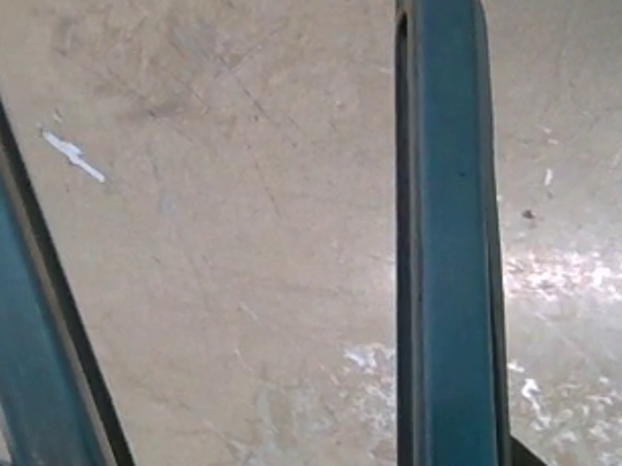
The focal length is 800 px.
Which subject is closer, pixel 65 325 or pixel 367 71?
pixel 65 325

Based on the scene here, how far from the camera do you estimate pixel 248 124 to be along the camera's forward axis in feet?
0.752

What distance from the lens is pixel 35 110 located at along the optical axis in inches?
11.13

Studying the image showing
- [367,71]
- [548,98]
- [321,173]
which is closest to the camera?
[548,98]

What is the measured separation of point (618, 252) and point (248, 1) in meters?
0.113

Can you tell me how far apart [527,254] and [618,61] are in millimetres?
51

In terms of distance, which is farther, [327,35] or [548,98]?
[327,35]

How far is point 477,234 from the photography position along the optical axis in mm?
78

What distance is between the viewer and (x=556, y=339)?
0.660 feet

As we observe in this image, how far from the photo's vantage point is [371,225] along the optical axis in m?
0.219

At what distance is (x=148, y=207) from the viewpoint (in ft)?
0.878

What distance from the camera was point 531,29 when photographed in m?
0.174

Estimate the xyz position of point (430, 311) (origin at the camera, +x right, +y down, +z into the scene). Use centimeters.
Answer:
(1.1, 0.7, 7.6)

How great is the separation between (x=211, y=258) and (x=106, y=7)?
0.087 m

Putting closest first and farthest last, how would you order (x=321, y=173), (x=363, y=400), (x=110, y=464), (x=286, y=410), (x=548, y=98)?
1. (x=110, y=464)
2. (x=548, y=98)
3. (x=321, y=173)
4. (x=363, y=400)
5. (x=286, y=410)

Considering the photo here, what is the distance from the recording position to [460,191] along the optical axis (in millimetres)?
79

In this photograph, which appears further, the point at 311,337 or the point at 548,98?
the point at 311,337

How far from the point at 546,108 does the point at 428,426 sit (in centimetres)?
12.2

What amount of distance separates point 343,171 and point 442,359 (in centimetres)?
14.5

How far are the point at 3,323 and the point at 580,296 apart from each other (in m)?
0.151

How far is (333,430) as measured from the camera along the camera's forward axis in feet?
0.851

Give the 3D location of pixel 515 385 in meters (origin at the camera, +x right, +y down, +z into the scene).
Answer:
(0.054, 0.040, 0.214)

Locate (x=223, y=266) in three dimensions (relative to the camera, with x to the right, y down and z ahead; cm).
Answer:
(-2.9, 1.1, 25.9)
